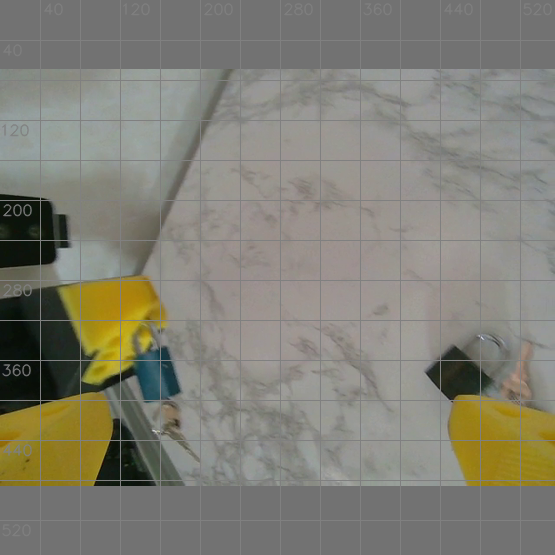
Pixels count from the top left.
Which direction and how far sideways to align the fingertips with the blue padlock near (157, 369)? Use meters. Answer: The TCP must translate sideways to align with the blue padlock near (157, 369), by 0.059 meters left.
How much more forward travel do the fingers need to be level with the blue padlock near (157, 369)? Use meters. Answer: For the fingertips to be even with the blue padlock near (157, 369), the arm must advance 0.061 meters.
